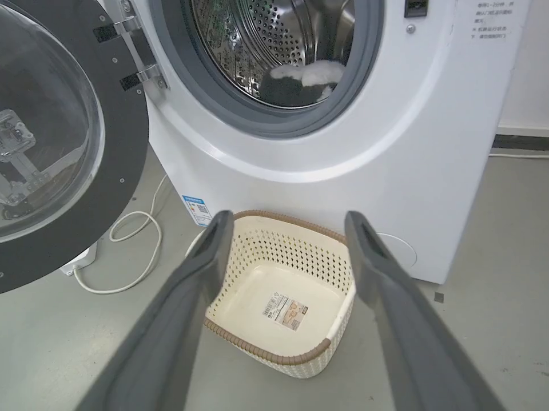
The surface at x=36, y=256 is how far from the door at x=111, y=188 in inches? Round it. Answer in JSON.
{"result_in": 6}

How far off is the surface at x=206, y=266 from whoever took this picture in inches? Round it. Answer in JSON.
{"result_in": 3}

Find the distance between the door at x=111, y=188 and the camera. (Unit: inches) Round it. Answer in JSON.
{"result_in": 18}

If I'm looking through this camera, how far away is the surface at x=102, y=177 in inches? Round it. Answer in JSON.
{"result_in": 18}

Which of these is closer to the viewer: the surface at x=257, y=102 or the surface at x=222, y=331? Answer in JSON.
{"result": "surface at x=222, y=331"}

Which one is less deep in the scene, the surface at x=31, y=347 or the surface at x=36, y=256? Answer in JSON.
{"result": "surface at x=36, y=256"}

